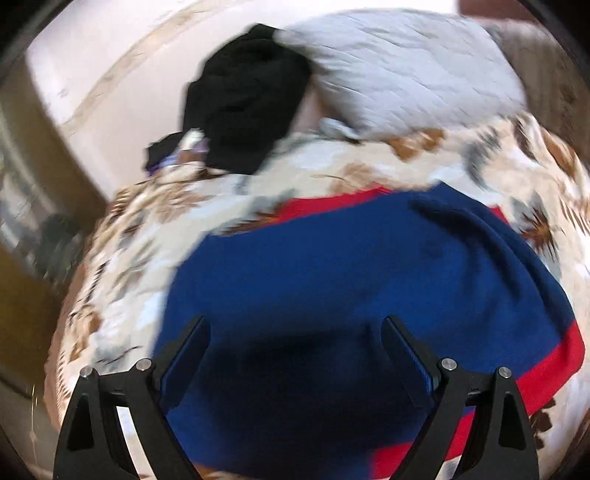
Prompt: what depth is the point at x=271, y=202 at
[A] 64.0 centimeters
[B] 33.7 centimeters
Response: [B] 33.7 centimeters

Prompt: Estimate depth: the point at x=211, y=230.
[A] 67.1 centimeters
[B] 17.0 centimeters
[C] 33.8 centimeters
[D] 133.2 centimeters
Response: [C] 33.8 centimeters

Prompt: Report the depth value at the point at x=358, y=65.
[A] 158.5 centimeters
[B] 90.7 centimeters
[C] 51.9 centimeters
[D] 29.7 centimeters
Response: [D] 29.7 centimeters

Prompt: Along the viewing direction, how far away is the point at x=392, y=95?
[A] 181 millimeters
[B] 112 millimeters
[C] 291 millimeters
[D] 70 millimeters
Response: [C] 291 millimeters

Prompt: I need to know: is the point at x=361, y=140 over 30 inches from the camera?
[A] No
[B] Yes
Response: [A] No

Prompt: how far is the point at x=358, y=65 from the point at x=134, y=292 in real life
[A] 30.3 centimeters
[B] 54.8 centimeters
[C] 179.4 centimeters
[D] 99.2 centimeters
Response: [B] 54.8 centimeters

